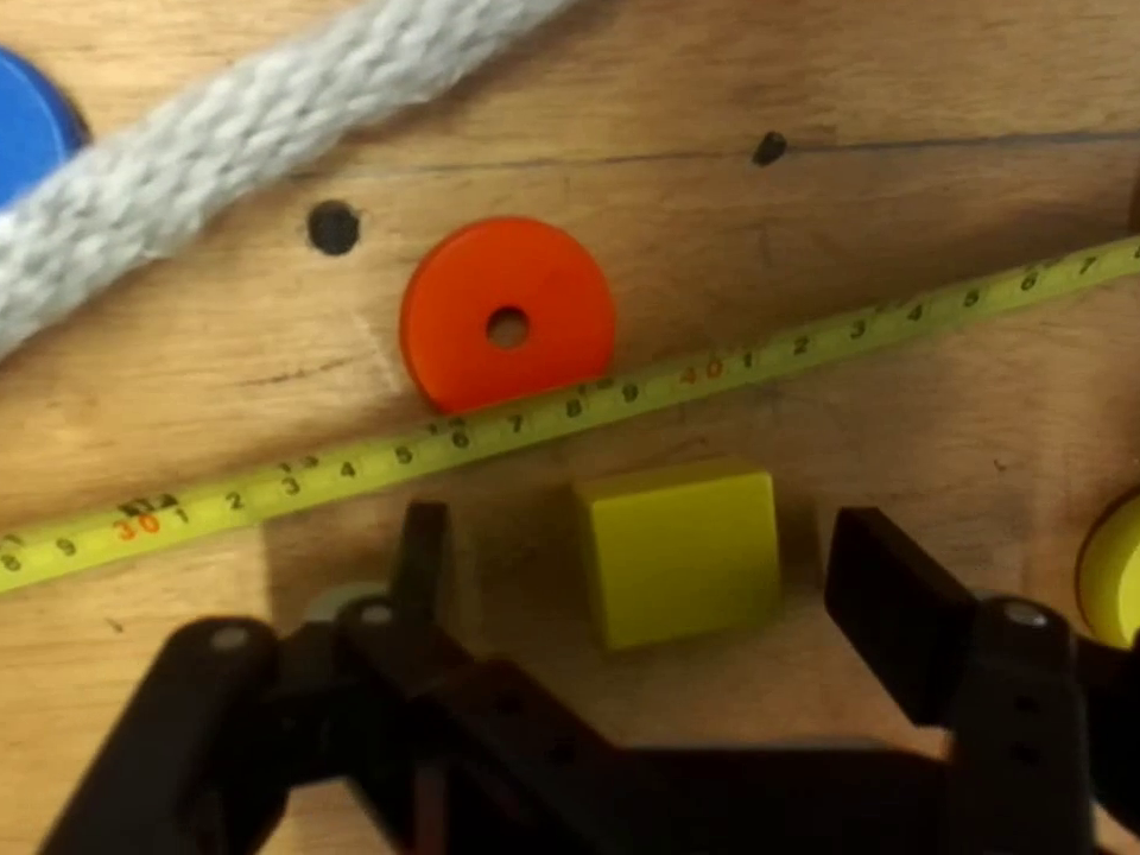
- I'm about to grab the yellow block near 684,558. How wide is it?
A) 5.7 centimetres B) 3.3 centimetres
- B) 3.3 centimetres
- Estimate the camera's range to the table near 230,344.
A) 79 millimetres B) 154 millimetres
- B) 154 millimetres
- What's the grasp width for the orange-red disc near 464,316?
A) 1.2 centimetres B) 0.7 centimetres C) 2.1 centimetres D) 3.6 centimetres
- D) 3.6 centimetres
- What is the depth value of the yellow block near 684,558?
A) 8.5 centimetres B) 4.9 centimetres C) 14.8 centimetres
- C) 14.8 centimetres
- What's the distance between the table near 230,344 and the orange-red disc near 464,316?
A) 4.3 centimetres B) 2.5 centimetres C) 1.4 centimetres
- A) 4.3 centimetres
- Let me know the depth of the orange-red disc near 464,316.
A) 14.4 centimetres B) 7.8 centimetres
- A) 14.4 centimetres
